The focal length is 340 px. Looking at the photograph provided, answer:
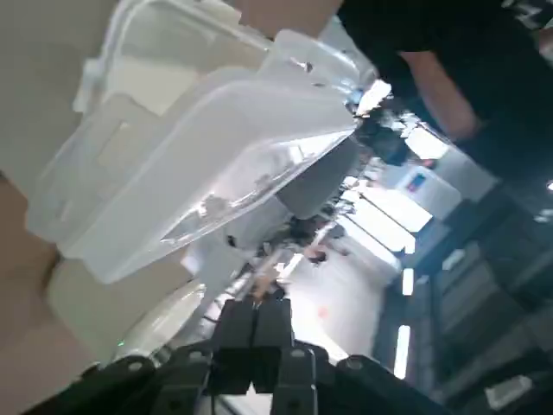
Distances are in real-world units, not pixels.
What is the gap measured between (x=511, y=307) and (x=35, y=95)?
17.149 feet

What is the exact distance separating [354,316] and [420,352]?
1202 mm

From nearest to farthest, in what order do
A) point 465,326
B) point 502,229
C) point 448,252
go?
point 465,326 → point 502,229 → point 448,252

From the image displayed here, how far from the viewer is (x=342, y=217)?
6.67 metres

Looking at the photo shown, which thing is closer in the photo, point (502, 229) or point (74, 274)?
point (74, 274)

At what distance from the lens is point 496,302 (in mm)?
4477

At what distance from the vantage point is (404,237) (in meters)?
6.51

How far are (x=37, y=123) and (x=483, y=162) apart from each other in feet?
3.74

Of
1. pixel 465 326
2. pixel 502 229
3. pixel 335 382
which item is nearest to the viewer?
pixel 335 382

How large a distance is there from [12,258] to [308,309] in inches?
218.35

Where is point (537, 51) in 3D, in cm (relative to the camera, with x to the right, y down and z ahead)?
(65.6, -40.6, 84.5)

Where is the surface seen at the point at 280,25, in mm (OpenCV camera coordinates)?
(2, -240, 429)

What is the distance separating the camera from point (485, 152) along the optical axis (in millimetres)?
992

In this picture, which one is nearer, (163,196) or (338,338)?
(163,196)

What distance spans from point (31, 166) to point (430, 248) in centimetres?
697.7

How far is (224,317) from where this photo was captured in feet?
0.42

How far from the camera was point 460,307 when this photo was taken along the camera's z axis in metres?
5.02

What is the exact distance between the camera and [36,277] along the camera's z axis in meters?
0.36

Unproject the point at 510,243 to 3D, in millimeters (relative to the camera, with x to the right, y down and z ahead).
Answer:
(3509, 490, 5031)

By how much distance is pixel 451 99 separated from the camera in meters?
0.97

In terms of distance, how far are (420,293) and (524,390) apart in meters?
2.75

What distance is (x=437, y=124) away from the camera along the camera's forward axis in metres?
1.04

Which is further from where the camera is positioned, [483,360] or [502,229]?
[502,229]
